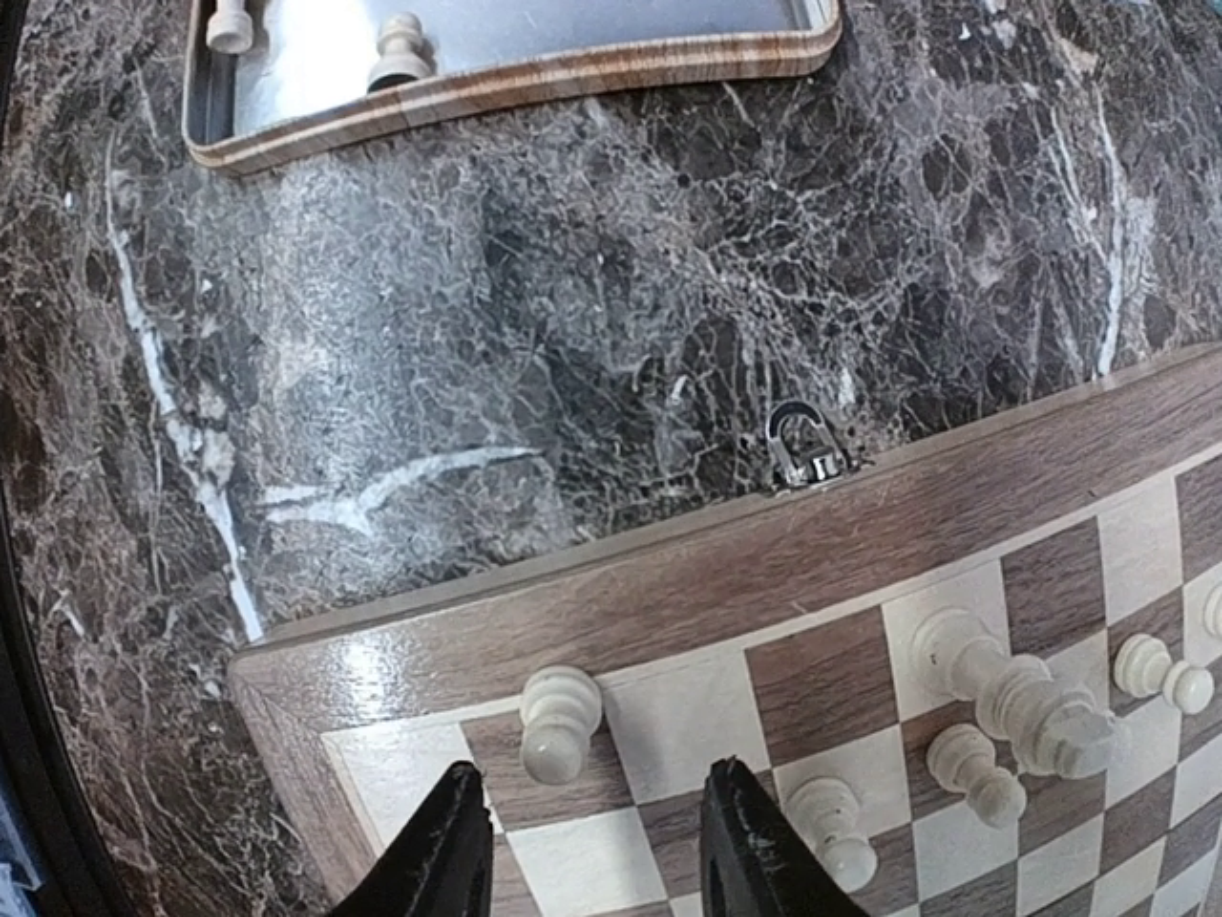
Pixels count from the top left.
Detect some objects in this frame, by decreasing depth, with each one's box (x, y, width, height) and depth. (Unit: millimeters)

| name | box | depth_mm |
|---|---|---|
| wooden tray | [183, 0, 659, 176] | 144 |
| white chess pawn | [369, 13, 63, 79] | 131 |
| wooden chess board | [231, 350, 991, 567] | 126 |
| white chess pawn | [785, 778, 93, 114] | 119 |
| white chess pawn | [519, 667, 84, 118] | 119 |
| white chess pawn | [926, 724, 101, 105] | 118 |

